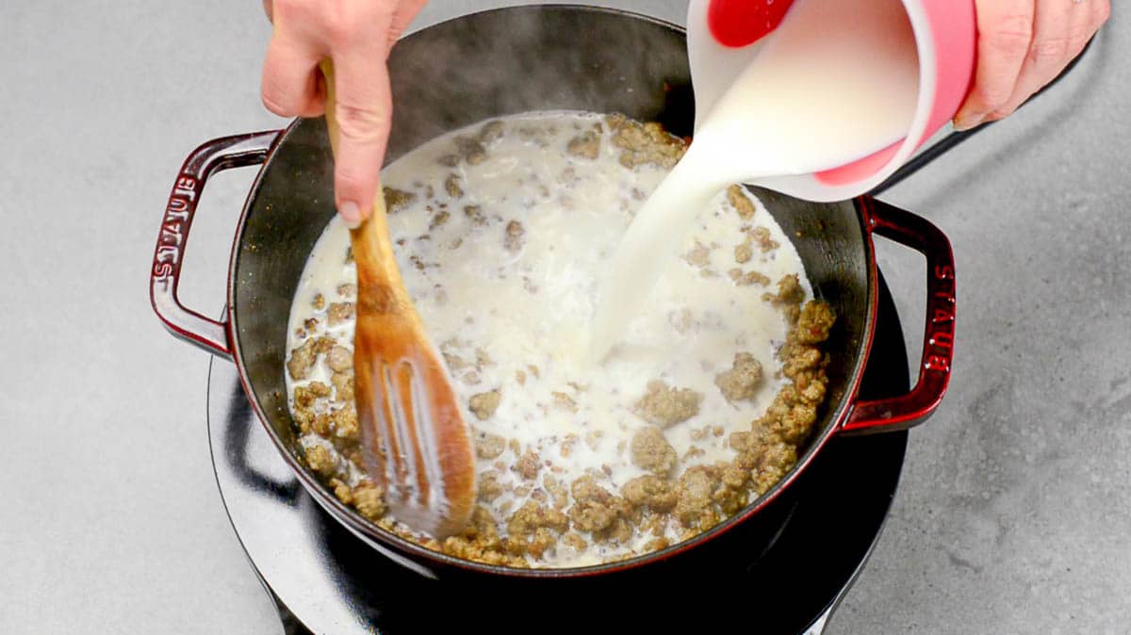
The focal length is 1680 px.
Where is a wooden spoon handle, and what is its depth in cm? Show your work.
Location: (368, 230)
Edges: (321, 62), (394, 313)
Apparent span = √((394 - 321)² + (313 - 62)²) = 261 px
Real span ≈ 9.2 cm
Depth = focal length × real span / apparent span = 1680 × 9.2 / 261 = 59.2 cm
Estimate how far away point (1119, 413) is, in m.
0.684
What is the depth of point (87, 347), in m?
0.711
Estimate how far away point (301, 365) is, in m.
0.660
